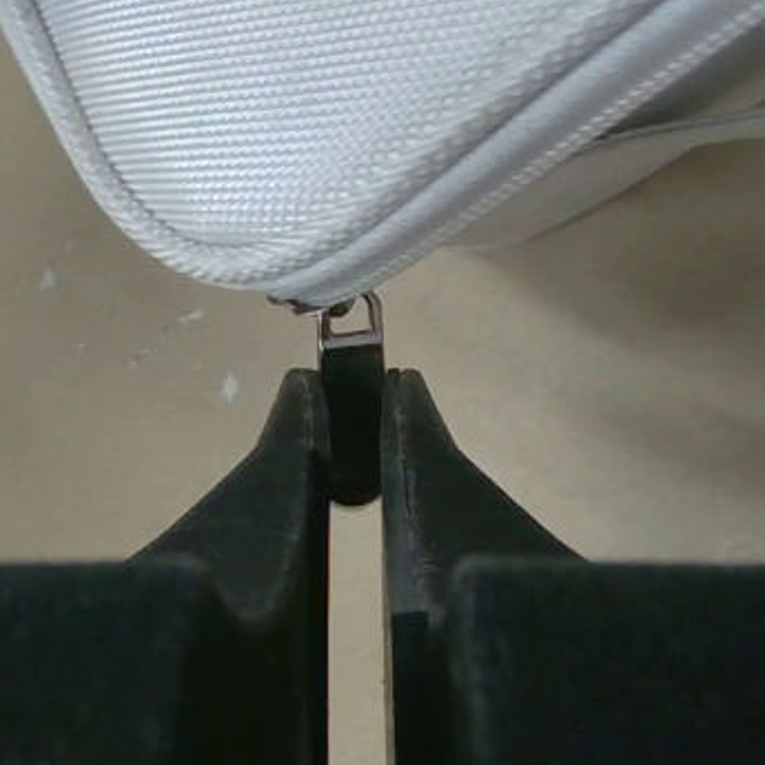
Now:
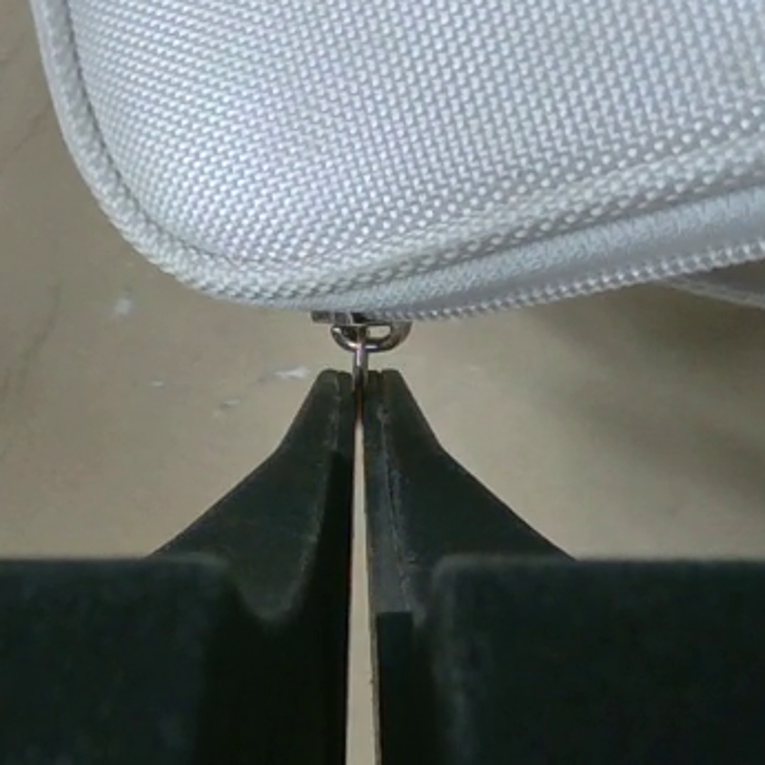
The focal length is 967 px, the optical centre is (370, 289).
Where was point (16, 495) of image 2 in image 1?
out of view
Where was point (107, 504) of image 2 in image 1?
[49, 465]
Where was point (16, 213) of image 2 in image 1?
out of view
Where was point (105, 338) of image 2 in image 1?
[35, 311]
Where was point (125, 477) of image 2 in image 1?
[62, 438]
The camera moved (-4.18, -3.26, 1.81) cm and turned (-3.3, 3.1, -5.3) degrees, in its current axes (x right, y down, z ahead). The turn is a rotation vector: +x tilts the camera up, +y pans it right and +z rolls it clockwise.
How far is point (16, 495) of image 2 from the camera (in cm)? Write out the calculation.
Same point in image 1: out of view, so can't triangulate
Estimated depth ≈ 27.8 cm
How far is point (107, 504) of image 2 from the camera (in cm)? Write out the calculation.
Same point in image 1: (49, 465)
Lens distortion: small
Corrected for the turn = (49, 465) rotated by (3.3, -3.1, 5.3) degrees = (-20, 378)
Shift in x = -20 - 107 = -127 px
Pixels from centre = -20 - 370 = -390 px
Depth = (focal length × move right - pixels from centre × move ahead) / shift = (967 × (-4.18) - (-390) × 1.81) / (-127) = (-4042.06 - (-705.9)) / (-127) = -3336.16 / (-127) = 26.3 cm
